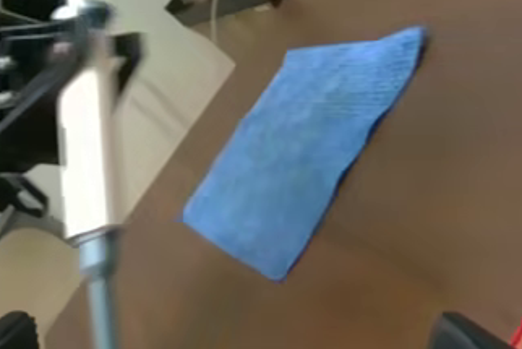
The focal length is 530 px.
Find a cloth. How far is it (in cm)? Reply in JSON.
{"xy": [308, 151], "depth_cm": 61.3}
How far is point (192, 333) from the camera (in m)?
0.574
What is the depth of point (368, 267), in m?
0.430
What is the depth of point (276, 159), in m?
0.662
